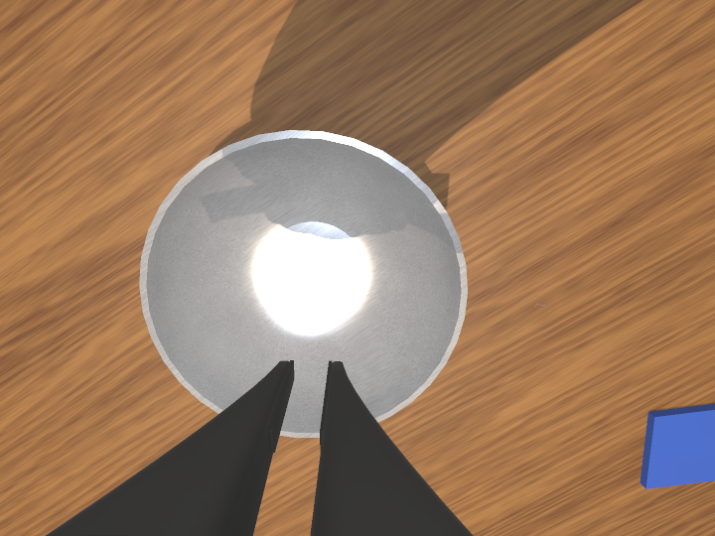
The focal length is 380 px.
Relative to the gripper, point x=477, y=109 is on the right.
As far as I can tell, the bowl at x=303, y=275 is 0.218 m from the camera.
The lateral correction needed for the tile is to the right.
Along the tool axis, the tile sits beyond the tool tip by 0.106 m.
